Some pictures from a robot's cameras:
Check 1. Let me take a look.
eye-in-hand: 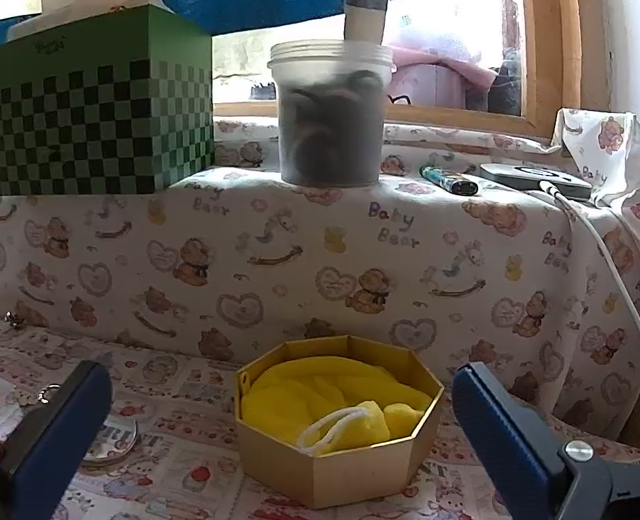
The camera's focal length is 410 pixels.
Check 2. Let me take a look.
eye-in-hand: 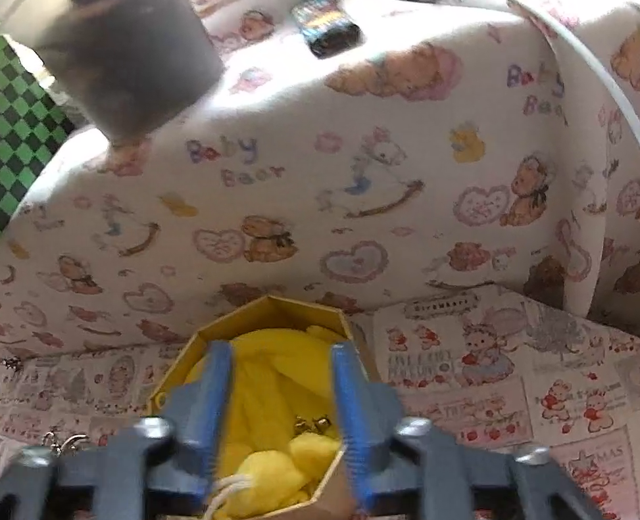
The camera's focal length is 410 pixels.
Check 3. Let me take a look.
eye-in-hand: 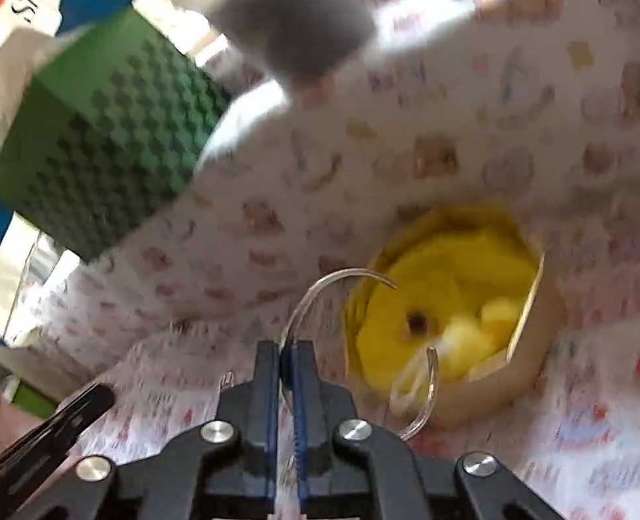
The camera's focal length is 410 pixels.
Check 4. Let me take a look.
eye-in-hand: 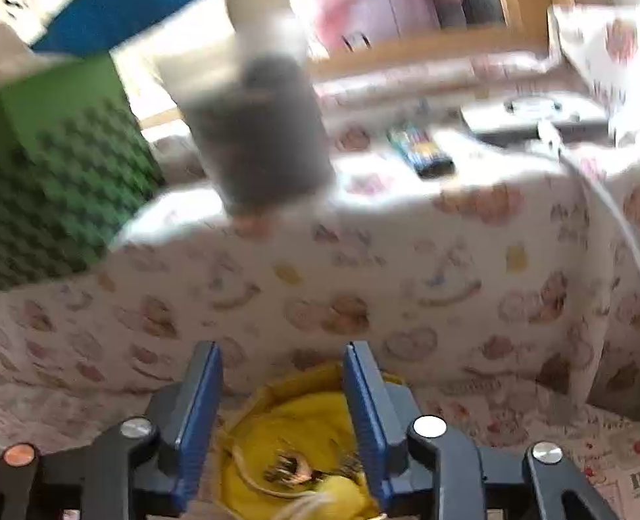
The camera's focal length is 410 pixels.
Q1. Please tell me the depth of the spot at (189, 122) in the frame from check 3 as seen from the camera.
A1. The camera is 28.4 centimetres from the spot at (189, 122) in the frame from check 3.

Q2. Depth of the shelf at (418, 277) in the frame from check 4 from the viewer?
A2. Roughly 21.9 centimetres from the viewpoint.

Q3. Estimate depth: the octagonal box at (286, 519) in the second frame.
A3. Roughly 13.7 centimetres.

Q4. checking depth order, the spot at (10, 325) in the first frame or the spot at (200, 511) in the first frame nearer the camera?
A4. It's the spot at (200, 511) in the first frame.

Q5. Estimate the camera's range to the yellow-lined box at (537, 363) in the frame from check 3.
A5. I'd estimate 17.3 centimetres.

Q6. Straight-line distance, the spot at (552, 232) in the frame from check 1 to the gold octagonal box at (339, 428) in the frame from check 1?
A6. Approximately 20.5 centimetres.

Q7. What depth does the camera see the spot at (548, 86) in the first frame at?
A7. The camera is 36.6 centimetres from the spot at (548, 86) in the first frame.

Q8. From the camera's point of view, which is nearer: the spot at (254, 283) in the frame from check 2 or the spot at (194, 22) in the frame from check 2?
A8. the spot at (194, 22) in the frame from check 2

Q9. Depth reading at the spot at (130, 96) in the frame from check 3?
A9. Around 24.2 centimetres.

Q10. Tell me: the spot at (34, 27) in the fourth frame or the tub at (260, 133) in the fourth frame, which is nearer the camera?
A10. The tub at (260, 133) in the fourth frame, it seems.

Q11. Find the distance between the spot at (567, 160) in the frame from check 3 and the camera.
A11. Roughly 20.8 centimetres.

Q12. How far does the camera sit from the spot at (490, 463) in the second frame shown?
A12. That's 7.0 centimetres.

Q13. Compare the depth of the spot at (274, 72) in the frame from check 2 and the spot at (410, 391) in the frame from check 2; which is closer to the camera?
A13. The spot at (274, 72) in the frame from check 2 is the nearer one.

